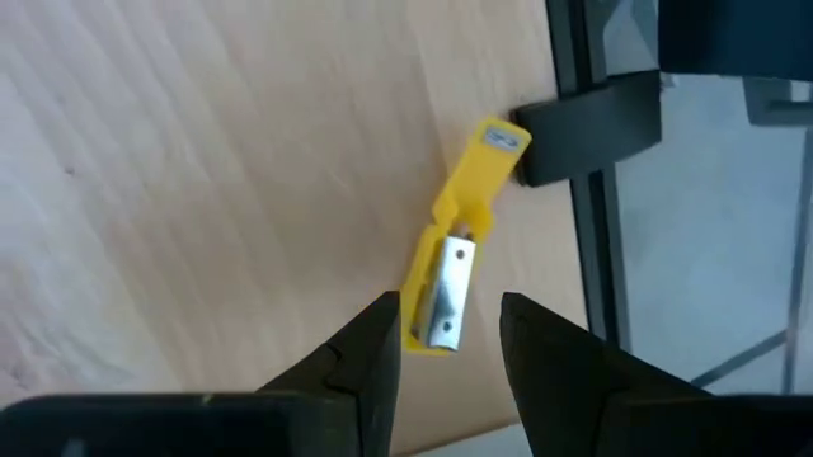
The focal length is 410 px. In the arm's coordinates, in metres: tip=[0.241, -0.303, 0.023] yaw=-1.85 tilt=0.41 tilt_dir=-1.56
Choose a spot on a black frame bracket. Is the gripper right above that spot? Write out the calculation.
Black frame bracket: at (587, 125)
Spot straight below the gripper: (407, 272)
Gap right in the image ≈ 0.061 m
Gap up in the image ≈ 0.047 m
Image right, in the arm's axes = (cos(yaw), sin(yaw)) = (cos(-1.85), sin(-1.85)) = (-0.276, -0.961)
Image up, in the arm's axes = (-sin(yaw), cos(yaw)) = (0.961, -0.276)
Move = gap right * image right + gap up * image up = 0.061 * (-0.276, -0.961) + 0.047 * (0.961, -0.276) = (0.028, -0.072) m
Target = tip + move = (0.241, -0.303) + (0.028, -0.072) = (0.269, -0.375) m
Length of the move = sqrt(0.028^2 + (-0.072)^2) = 0.077 m
Lined up (within 0.02 m)? 0.077 >= 0.02, so no
